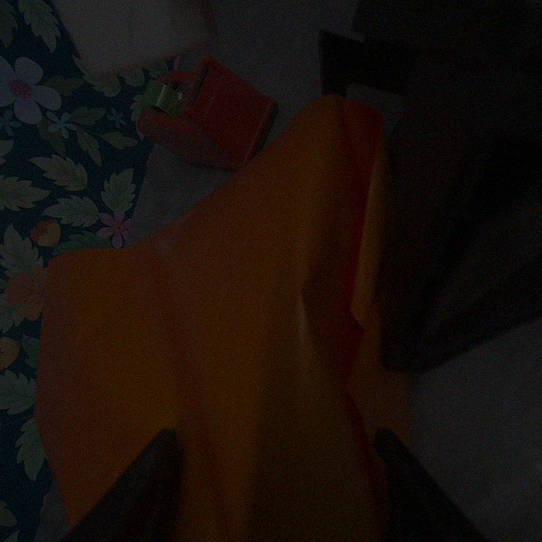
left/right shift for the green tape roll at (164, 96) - left: 9.8 cm
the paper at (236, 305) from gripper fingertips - 4.4 cm
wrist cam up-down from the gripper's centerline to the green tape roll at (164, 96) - up: 9.9 cm
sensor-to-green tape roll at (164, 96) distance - 27.4 cm
